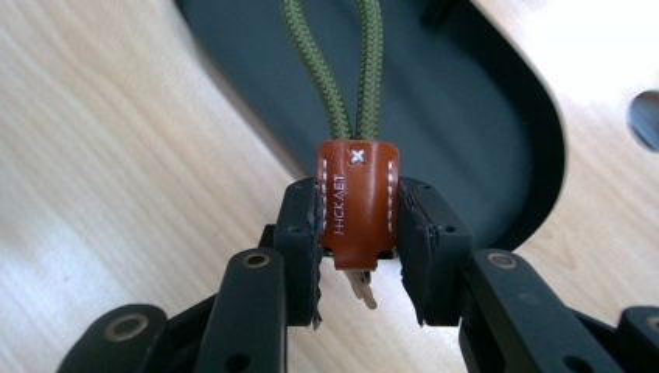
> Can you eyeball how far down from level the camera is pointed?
81 degrees
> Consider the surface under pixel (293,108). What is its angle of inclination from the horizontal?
1 degree
